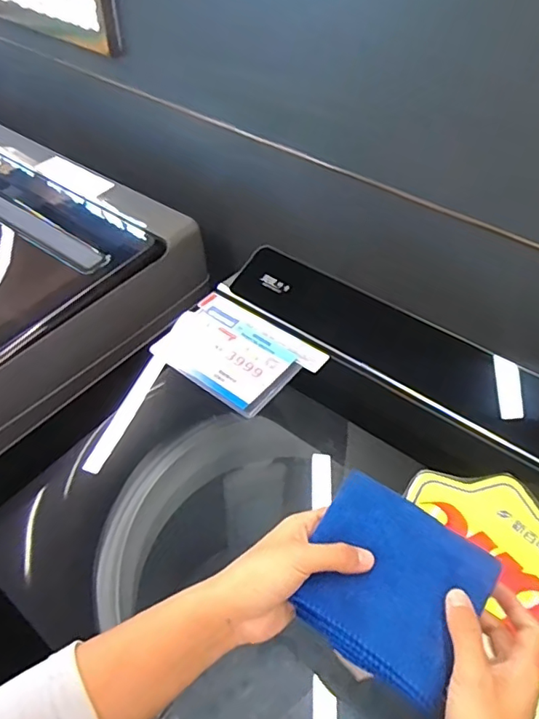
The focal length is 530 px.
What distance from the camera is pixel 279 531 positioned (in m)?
0.404

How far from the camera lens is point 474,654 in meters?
0.325

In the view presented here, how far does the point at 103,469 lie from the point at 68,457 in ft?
0.209

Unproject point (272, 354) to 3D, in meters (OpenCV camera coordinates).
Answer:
(0.003, -0.005, 0.630)

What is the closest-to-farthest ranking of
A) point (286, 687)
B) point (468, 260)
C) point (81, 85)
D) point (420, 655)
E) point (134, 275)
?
point (420, 655), point (134, 275), point (286, 687), point (468, 260), point (81, 85)

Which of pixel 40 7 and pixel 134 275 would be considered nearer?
pixel 134 275

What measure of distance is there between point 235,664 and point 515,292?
2.821ft

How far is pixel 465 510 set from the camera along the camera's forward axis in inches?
19.63

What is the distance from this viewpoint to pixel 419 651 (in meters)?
0.351

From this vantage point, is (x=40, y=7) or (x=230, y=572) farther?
(x=40, y=7)

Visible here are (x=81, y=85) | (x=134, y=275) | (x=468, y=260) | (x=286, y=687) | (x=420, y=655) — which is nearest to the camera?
(x=420, y=655)

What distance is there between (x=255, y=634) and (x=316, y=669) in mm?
588

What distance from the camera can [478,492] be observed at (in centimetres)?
50.6

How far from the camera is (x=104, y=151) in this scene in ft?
4.979

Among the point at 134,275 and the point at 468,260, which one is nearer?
the point at 134,275

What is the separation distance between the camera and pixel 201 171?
127.8 cm

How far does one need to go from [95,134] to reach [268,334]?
1149 millimetres

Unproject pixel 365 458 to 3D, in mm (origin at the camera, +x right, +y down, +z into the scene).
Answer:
(121, 126, 670)

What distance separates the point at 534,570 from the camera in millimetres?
465

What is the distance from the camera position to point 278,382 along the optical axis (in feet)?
2.000

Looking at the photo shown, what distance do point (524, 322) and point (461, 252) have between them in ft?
0.621

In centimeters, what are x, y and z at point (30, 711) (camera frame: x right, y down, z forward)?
(-15.5, 22.8, 33.7)

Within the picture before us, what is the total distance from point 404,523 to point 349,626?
82 millimetres
